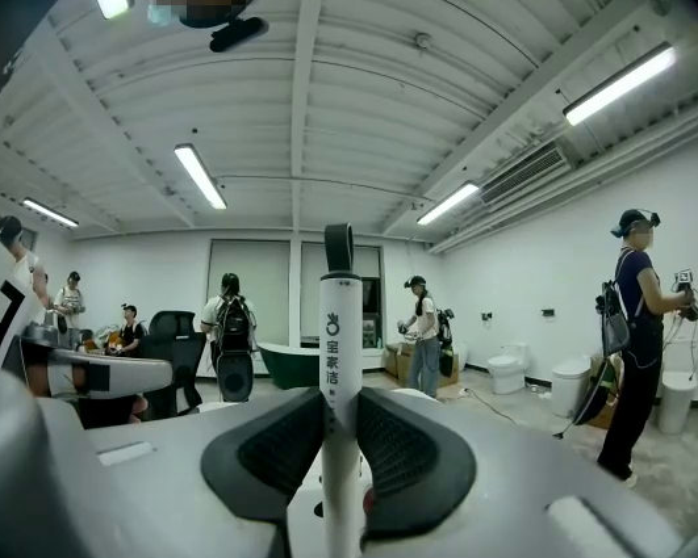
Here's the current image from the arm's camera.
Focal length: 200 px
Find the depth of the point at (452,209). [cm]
302.6

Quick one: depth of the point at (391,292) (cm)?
374.3

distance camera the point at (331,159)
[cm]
204.7

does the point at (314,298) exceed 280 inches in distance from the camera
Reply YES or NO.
NO.

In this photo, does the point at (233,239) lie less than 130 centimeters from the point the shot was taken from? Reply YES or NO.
NO.

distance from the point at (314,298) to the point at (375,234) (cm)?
163.5

